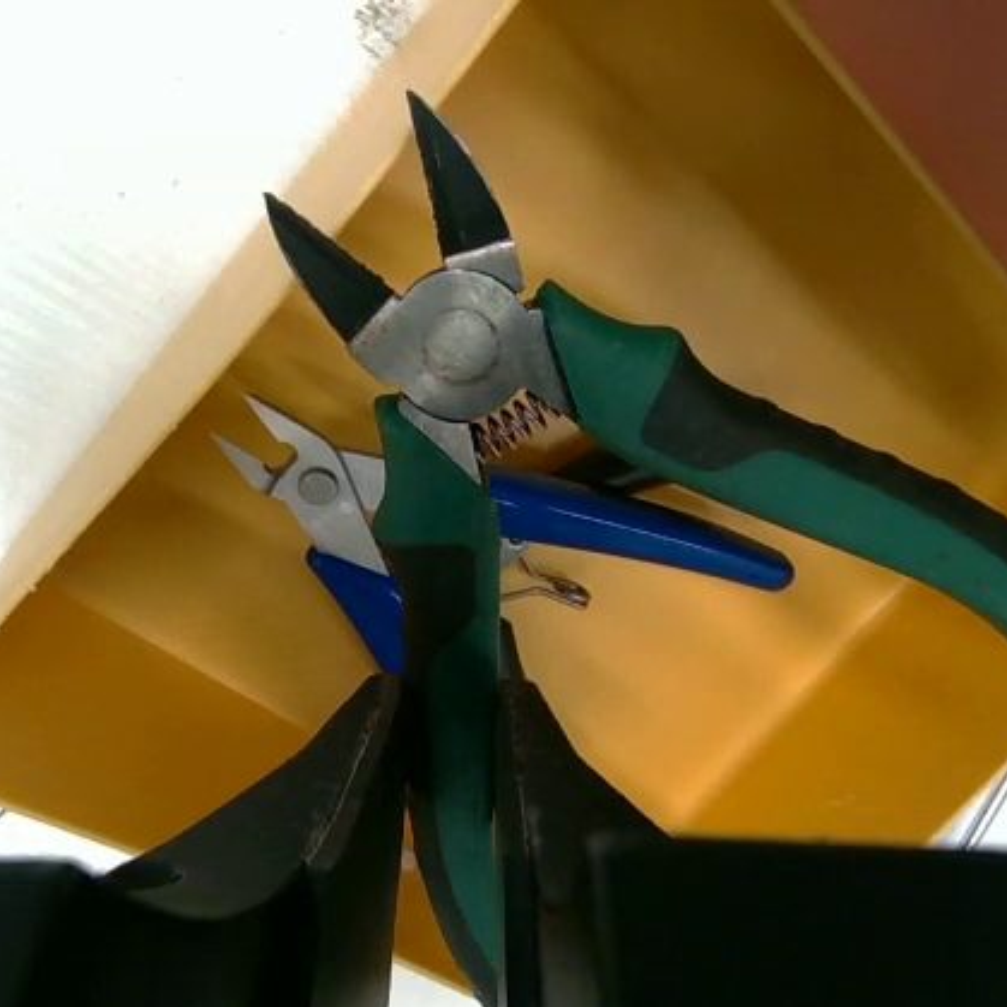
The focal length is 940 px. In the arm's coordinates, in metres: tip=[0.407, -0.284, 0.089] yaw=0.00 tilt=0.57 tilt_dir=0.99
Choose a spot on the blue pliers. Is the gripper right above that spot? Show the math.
Blue pliers: pixel (332, 486)
Going straight down, the gripper lands at: (445, 699)
Gap right in the picture: about -0.006 m
Gap up in the picture: about 0.019 m
Picture right, in the arm's axes = (cos(yaw), sin(yaw)) = (cos(0.00), sin(0.00)) = (1.000, 0.000)
Picture up, in the arm's axes = (-sin(yaw), cos(yaw)) = (0.000, 1.000)
Move = gap right * picture right + gap up * picture up = -0.006 * (1.000, 0.000) + 0.019 * (0.000, 1.000) = (-0.006, 0.019) m
New position = tip + move = (0.407, -0.284) + (-0.006, 0.019) = (0.401, -0.265) m
Length of the move = sqrt((-0.006)^2 + 0.019^2) = 0.01992 m
Lined up (within 0.02 m)? 0.01992 < 0.02, so yes
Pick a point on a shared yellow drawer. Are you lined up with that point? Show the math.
Shared yellow drawer: pixel (686, 169)
Going straight down, the gripper lands at: (445, 699)
Gap right in the picture: about 0.069 m
Gap up in the picture: about 0.078 m
Picture right, in the arm's axes = (cos(yaw), sin(yaw)) = (cos(0.00), sin(0.00)) = (1.000, 0.000)
Picture up, in the arm's axes = (-sin(yaw), cos(yaw)) = (0.000, 1.000)
Move = gap right * picture right + gap up * picture up = 0.069 * (1.000, 0.000) + 0.078 * (0.000, 1.000) = (0.069, 0.078) m
New position = tip + move = (0.407, -0.284) + (0.069, 0.078) = (0.476, -0.206) m
Length of the move = sqrt(0.069^2 + 0.078^2) = 0.104 m
Lined up (within 0.02 m)? 0.104 >= 0.02, so no
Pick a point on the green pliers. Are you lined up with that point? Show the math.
Green pliers: pixel (472, 354)
Going straight down, the gripper lands at: (445, 699)
Gap right in the picture: about -0.001 m
Gap up in the picture: about 0.057 m
Picture right, in the arm's axes = (cos(yaw), sin(yaw)) = (cos(0.00), sin(0.00)) = (1.000, 0.000)
Picture up, in the arm's axes = (-sin(yaw), cos(yaw)) = (0.000, 1.000)
Move = gap right * picture right + gap up * picture up = -0.001 * (1.000, 0.000) + 0.057 * (0.000, 1.000) = (-0.001, 0.057) m
New position = tip + move = (0.407, -0.284) + (-0.001, 0.057) = (0.406, -0.227) m
Length of the move = sqrt((-0.001)^2 + 0.057^2) = 0.057 m
Lined up (within 0.02 m)? 0.057 >= 0.02, so no
